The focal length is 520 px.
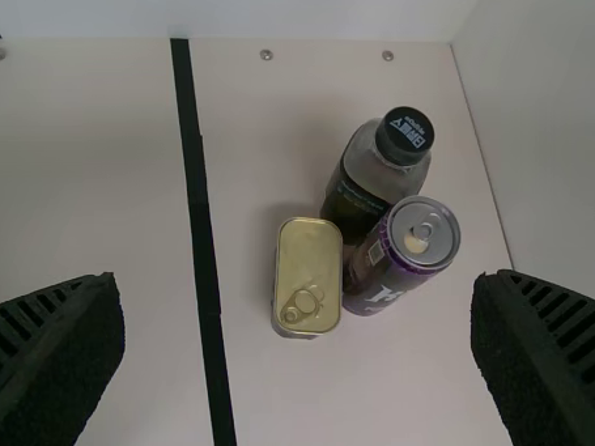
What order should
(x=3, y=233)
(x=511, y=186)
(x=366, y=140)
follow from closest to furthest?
(x=366, y=140)
(x=3, y=233)
(x=511, y=186)

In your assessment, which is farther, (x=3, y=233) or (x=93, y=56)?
(x=93, y=56)

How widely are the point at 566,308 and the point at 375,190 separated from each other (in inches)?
12.11

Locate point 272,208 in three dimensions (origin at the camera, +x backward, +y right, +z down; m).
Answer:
(-0.502, -0.023, -0.013)

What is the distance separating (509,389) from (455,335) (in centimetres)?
42.3

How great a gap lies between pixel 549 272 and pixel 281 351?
0.265 metres

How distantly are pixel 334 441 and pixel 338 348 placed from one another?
0.263ft

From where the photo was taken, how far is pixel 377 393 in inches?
17.78

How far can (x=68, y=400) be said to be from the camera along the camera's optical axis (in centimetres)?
8.9

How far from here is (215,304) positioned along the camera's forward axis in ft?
1.505

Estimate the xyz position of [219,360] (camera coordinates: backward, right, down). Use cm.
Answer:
(-44.1, -6.7, 11.8)

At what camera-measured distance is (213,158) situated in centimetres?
51.1

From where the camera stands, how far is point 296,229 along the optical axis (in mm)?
446

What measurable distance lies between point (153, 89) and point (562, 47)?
1.263ft

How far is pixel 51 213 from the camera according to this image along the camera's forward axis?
0.465 metres

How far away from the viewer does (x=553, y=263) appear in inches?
18.40

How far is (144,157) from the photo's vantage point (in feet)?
1.638

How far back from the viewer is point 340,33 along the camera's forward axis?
58.3cm

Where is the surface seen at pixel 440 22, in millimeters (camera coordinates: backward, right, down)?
(-589, 163, -229)

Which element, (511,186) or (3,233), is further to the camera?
(511,186)

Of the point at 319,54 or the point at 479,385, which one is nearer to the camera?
the point at 479,385

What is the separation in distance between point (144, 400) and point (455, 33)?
0.518 metres

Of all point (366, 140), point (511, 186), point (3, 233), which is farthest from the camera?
point (511, 186)
